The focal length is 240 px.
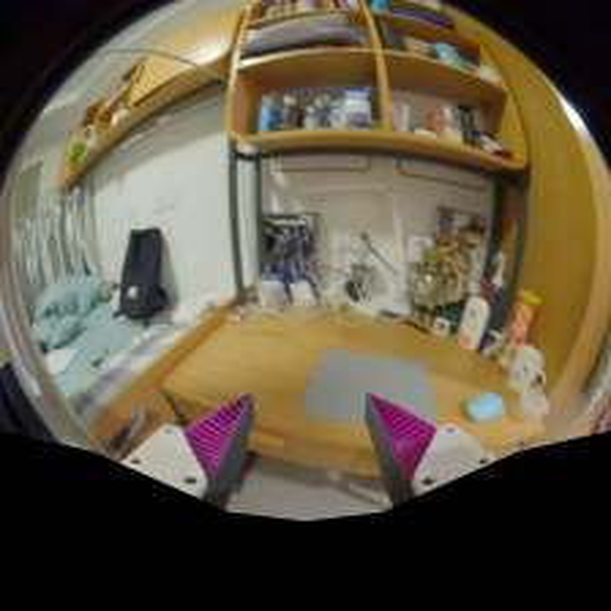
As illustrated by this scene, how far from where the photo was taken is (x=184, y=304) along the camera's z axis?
90.6 cm

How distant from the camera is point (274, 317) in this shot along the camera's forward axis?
74.8 centimetres

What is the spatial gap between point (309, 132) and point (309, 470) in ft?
4.279

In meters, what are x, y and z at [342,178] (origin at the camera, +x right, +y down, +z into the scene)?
(0.126, -0.437, 0.740)

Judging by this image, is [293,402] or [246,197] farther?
[246,197]

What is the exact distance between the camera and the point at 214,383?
1.569ft

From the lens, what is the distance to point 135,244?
108.2 cm

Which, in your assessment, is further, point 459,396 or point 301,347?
point 301,347

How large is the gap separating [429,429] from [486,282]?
0.577 meters

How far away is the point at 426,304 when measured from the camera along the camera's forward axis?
67.7 centimetres

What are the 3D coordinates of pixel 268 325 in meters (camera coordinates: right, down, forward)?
(-0.110, 0.063, 0.698)

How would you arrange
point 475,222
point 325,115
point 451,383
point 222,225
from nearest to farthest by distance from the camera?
point 451,383 → point 325,115 → point 475,222 → point 222,225

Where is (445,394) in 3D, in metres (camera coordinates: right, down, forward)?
(0.298, 0.191, 0.419)

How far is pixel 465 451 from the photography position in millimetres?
68

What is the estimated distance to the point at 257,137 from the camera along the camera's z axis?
495 millimetres

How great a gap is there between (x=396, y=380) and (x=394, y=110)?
2.173ft

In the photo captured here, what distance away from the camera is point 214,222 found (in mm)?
947

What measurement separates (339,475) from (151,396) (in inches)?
36.02

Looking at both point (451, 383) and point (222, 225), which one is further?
point (222, 225)

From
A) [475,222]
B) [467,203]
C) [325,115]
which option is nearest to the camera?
[325,115]

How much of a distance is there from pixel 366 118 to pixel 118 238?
1.583 meters

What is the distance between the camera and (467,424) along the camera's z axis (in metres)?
0.335

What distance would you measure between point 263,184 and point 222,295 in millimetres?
503
